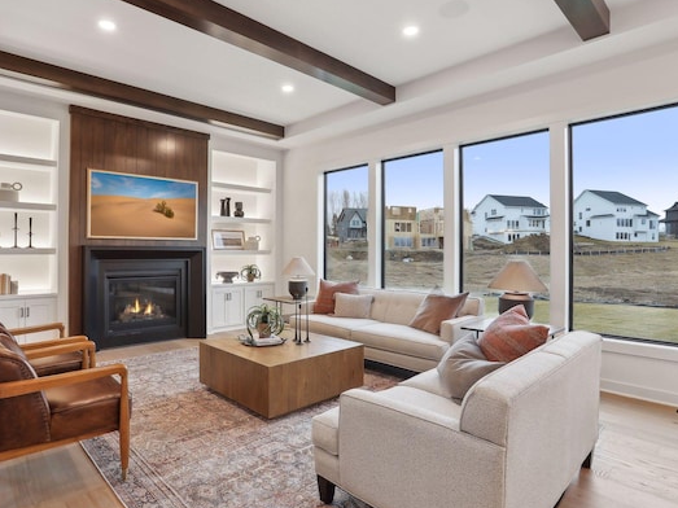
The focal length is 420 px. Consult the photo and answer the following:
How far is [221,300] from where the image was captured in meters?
6.47

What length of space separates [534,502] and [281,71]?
14.4 ft

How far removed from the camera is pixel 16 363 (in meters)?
1.94

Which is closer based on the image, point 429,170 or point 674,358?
point 674,358

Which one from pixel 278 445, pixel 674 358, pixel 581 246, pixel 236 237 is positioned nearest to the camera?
pixel 278 445

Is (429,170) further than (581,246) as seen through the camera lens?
Yes

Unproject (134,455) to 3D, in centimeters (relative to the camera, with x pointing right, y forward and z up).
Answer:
(-131, 255, -128)

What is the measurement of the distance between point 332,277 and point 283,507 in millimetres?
4817

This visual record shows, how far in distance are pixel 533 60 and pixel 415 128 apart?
1725 millimetres

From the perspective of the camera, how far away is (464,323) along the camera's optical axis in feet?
13.5

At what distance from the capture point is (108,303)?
17.3 feet

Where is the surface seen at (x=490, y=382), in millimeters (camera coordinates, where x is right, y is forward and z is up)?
(559, 1581, -480)

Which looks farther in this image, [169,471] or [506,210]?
[506,210]

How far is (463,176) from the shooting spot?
5268 millimetres

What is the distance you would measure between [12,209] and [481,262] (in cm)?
562

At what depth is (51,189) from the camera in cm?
504

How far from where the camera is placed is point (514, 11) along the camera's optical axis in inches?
140

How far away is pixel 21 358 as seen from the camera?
2.02 m

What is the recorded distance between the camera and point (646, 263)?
405cm

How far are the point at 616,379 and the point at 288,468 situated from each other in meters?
3.22

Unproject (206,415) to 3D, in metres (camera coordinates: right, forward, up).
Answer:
(-1.04, 3.20, -1.27)

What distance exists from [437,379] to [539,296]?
8.10 ft

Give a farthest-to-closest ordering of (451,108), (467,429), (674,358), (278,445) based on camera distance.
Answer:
(451,108), (674,358), (278,445), (467,429)
